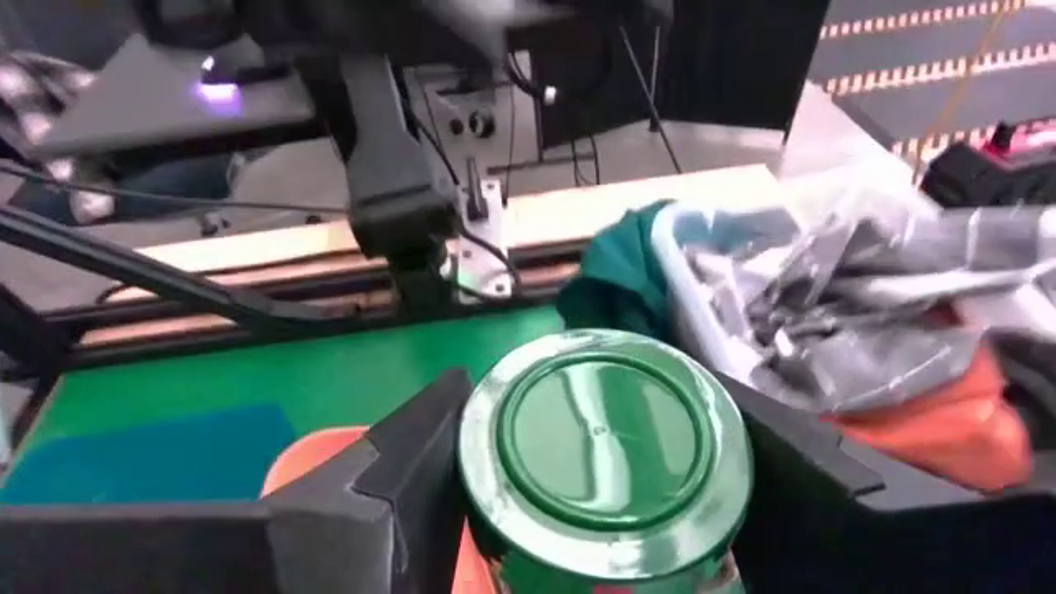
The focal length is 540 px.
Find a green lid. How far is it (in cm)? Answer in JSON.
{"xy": [603, 434], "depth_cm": 8.6}
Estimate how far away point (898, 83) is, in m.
2.84
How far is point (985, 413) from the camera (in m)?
0.26
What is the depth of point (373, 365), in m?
0.49
